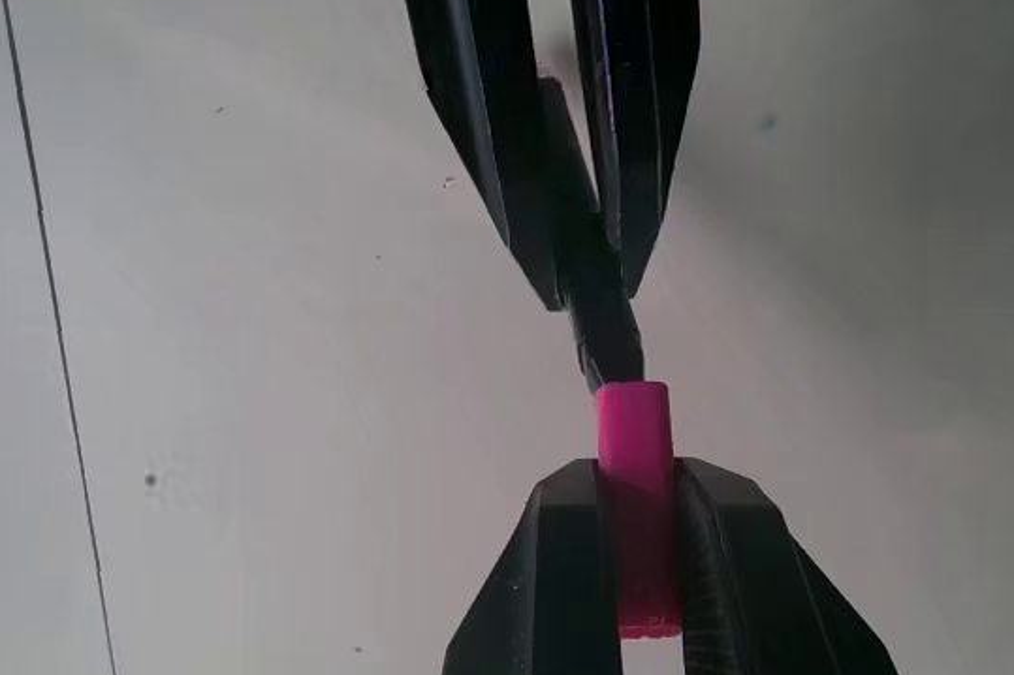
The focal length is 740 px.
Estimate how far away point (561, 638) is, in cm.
6.4
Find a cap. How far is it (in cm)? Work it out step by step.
Position in the image: (634, 440)
Edges: (630, 382), (650, 637)
Size in pixels = sqrt((650 - 630)**2 + (637 - 382)**2) = 256 px
Physical size ~ 3.3 cm
Depth = focal length * physical size / size in pixels = 740 * 3.3 / 256 = 9.5 cm
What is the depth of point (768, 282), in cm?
16.2
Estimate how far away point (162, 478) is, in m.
0.201
